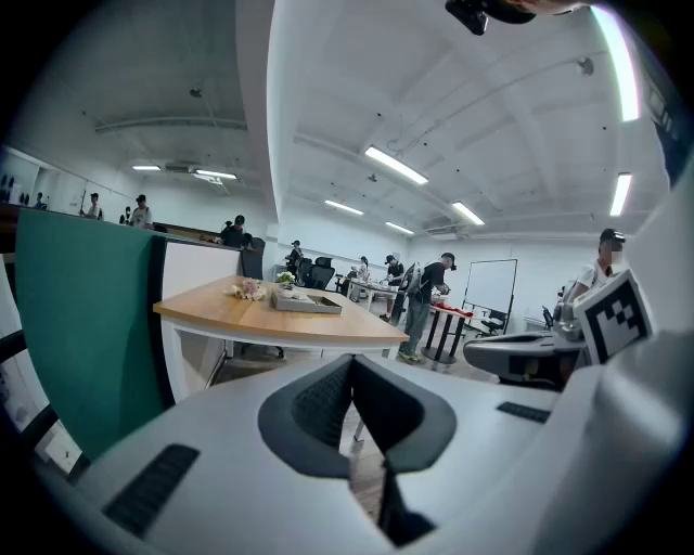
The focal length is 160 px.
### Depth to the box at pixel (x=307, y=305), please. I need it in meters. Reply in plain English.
About 0.75 metres from the camera.

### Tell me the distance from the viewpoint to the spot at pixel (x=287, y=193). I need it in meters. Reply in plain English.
Looks like 4.99 metres.

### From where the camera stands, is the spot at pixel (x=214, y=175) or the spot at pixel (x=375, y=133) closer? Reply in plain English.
The spot at pixel (x=375, y=133), it seems.

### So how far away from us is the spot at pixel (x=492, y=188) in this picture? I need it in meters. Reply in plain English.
2.90 metres.

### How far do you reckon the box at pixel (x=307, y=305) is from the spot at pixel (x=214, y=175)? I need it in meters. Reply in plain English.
Looks like 4.94 metres.

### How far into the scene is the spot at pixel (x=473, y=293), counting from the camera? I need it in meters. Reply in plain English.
Estimated at 2.94 metres.

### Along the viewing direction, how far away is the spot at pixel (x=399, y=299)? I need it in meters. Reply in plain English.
The spot at pixel (x=399, y=299) sits about 2.06 metres away.

